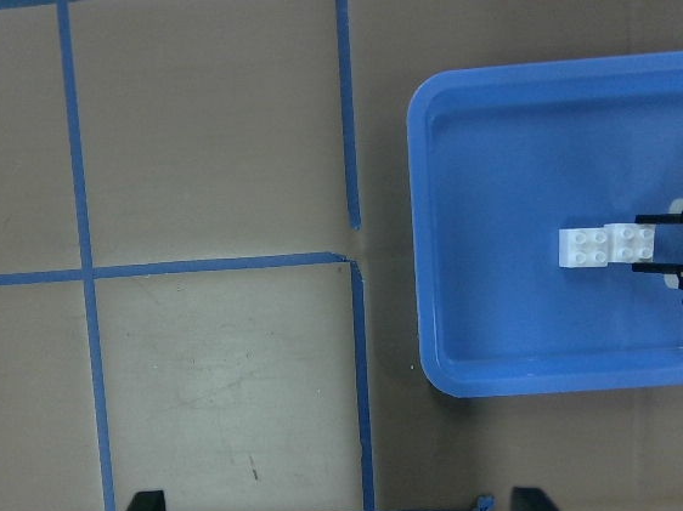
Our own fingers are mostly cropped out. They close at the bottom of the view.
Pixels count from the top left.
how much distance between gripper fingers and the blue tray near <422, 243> From the end effector fingertips to the blue tray near <422, 243> it is 328 millimeters.
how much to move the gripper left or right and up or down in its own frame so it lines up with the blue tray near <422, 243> To center the blue tray near <422, 243> on the tool axis, the gripper moves 90 millimeters right and 66 millimeters up.
